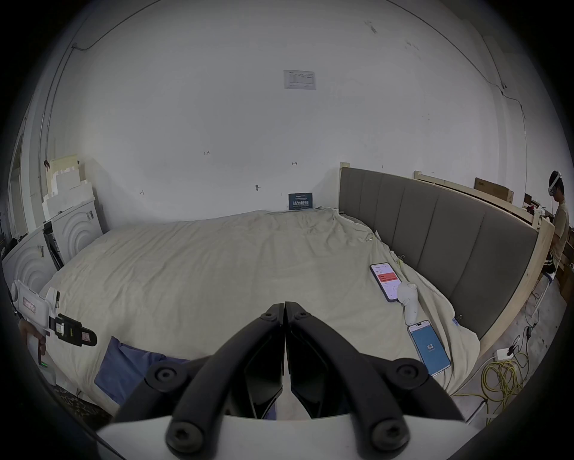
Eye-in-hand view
(1) the depth at the spot at <339, 329>, in inches? Leave out the unit.
Solution: 13.7
(2) What depth would a depth sensor at the camera report for the spot at <348, 164>, in inches? Leave out the unit.
Solution: 42.4
(3) What is the distance between the camera and the spot at <432, 173>, in inches? Leave out the unit.
Solution: 49.9
(4) distance from camera to the spot at <263, 274>, in inches? Leave out the unit.
Solution: 21.5
(5) Say the depth of the spot at <252, 81>. [inches] Leave out the unit.
Solution: 33.7
(6) Work out how far the spot at <270, 187> is from the camera's viewpoint. [inches] Leave out the unit.
Solution: 46.2
